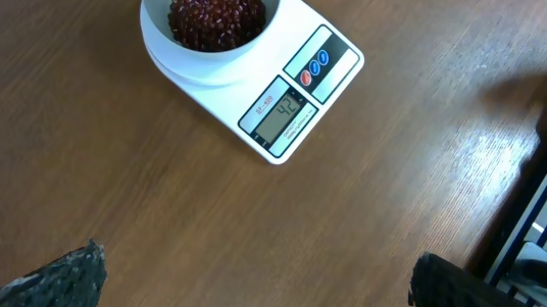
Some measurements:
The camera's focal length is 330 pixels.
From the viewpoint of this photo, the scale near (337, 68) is 350 millimeters away.
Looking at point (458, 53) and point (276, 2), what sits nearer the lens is point (276, 2).
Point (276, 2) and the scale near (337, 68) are 98 millimeters apart.
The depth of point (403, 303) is 343 millimeters.
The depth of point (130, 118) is 347 millimeters.
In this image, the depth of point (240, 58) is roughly 313 millimeters.
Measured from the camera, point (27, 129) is 339 millimeters away.
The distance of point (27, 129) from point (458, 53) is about 481 millimeters.
